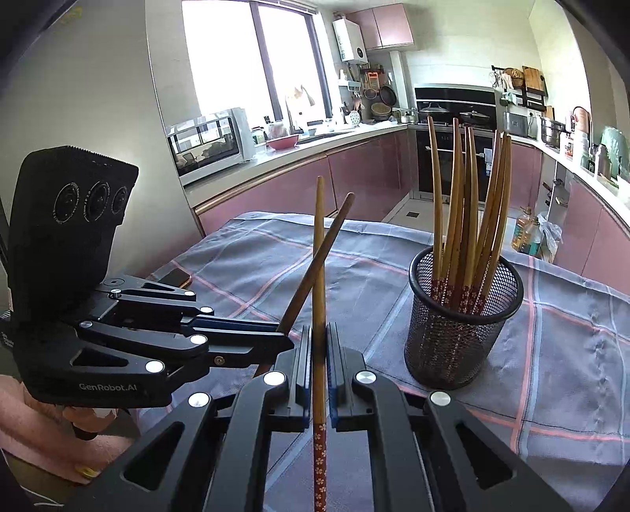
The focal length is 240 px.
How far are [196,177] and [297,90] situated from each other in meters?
0.947

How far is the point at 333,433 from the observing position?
159mm

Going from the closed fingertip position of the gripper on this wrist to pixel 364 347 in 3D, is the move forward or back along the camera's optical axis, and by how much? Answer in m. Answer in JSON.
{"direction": "forward", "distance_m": 0.093}

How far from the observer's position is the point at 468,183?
161 millimetres

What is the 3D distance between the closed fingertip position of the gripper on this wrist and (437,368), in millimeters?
104

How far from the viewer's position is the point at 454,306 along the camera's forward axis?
0.543 feet

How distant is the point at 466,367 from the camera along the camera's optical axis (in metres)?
0.148

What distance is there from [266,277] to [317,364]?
0.807 feet

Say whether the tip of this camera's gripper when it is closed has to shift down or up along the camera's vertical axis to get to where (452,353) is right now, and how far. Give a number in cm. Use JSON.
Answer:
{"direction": "down", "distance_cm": 2.0}

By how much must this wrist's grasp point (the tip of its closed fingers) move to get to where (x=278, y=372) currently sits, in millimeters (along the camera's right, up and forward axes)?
(-14, 1, -49)

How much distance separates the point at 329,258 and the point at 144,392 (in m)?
0.306

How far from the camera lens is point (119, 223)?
0.113 m

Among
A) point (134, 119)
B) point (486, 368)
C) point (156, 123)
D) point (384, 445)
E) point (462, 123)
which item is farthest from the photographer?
point (462, 123)

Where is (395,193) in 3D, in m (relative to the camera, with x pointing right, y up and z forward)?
(0.690, 0.684, 1.935)

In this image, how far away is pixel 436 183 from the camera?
165 mm

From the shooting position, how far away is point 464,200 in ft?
0.544

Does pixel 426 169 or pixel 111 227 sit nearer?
pixel 111 227

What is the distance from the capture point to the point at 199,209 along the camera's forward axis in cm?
64.1

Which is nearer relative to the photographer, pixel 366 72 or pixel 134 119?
pixel 134 119

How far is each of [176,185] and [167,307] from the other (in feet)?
1.666

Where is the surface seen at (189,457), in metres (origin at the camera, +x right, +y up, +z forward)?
(-0.032, -0.047, 0.041)

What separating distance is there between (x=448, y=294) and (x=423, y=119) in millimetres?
2451

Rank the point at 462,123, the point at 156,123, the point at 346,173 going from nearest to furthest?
the point at 156,123
the point at 346,173
the point at 462,123

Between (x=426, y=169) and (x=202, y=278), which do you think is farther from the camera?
(x=426, y=169)

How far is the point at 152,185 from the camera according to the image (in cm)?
43.8

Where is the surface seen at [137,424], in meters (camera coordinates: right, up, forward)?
(-0.191, -0.162, 0.166)

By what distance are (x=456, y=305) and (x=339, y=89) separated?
2355mm
